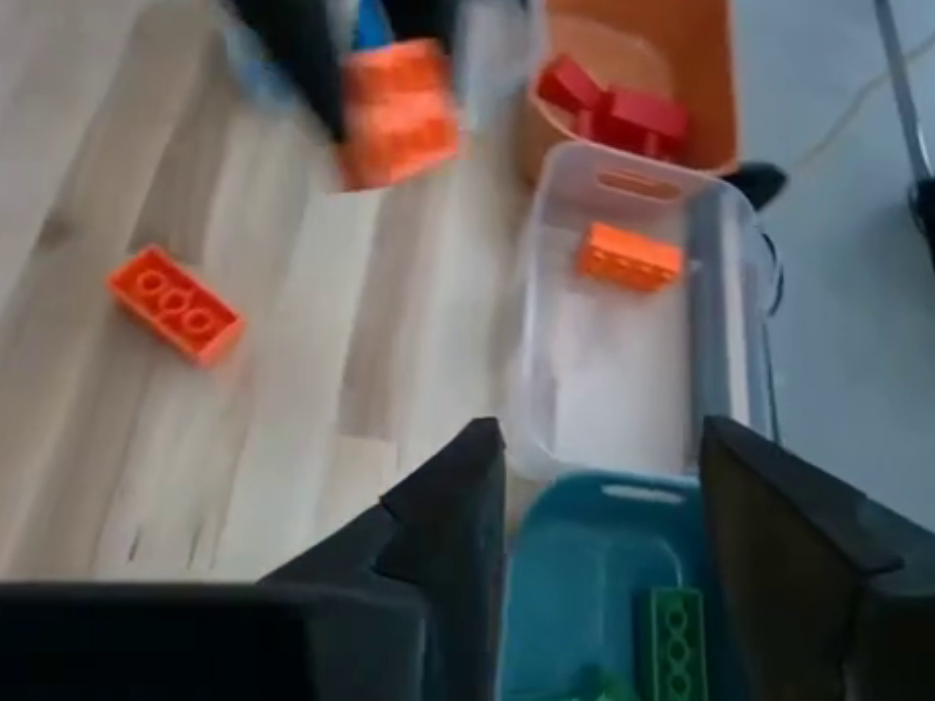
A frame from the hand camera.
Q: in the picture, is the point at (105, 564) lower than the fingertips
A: Yes.
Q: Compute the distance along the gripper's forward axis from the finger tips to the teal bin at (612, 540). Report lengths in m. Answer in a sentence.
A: Ignoring sideways offset, the teal bin at (612, 540) is ahead of the fingertips along the gripper's pointing direction by 0.23m.
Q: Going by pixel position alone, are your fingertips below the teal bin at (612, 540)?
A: No.
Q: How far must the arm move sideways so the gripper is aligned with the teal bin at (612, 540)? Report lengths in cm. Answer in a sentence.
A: The lateral move that lines the hand up with the teal bin at (612, 540) is 4cm to the right.
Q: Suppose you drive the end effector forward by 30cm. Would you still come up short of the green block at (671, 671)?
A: no
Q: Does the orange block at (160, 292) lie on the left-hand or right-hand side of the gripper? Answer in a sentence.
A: Relative to the end effector, the orange block at (160, 292) falls on the left.
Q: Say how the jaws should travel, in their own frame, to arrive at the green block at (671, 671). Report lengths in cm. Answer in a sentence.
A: The fingertips will meet the green block at (671, 671) after a gripper-frame move of 7cm to the right, 24cm down and 18cm forward.
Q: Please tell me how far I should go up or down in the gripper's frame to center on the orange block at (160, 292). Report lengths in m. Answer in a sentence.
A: For the arm to point straight at the orange block at (160, 292), its up/down shift in the tool frame is 0.05m down.
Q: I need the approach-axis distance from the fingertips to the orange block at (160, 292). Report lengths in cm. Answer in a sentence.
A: The forward distance from the fingertips along the gripper's axis to the orange block at (160, 292) is 24cm.
